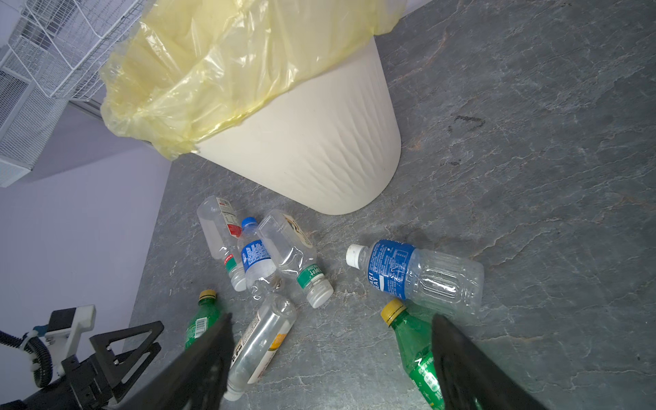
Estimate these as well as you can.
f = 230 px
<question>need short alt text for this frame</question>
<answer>Plastic bottles scattered on a grey floor next to a lined white bin.</answer>
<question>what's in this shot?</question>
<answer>Several empty-looking plastic bottles, some clear and some green, lie on a grey floor beside a white bin with a yellow liner, with dark gripper fingers at the bottom edge.</answer>
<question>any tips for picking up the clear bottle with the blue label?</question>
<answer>Grip it gently around the body, since the thin plastic can crush or slip.</answer>
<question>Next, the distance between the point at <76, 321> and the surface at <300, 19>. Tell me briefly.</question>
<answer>Somewhere around 0.501 metres.</answer>
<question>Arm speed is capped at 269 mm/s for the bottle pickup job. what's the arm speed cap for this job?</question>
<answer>269 mm/s</answer>
